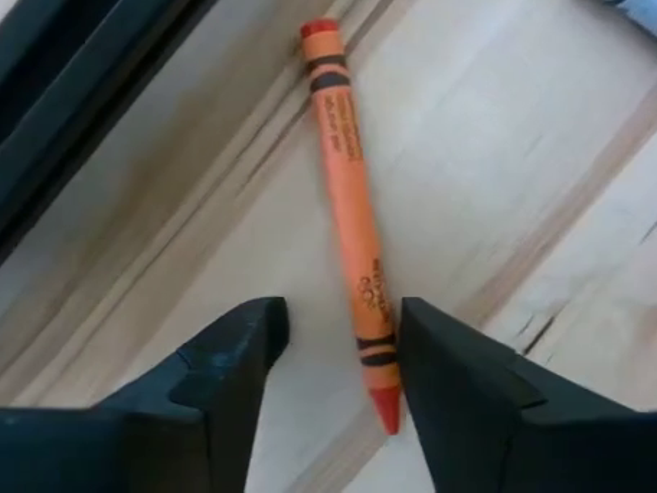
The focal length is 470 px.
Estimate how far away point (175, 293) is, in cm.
8.6
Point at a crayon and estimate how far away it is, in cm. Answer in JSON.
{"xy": [324, 51], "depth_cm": 8.0}
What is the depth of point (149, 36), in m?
0.08
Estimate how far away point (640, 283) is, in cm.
9.2
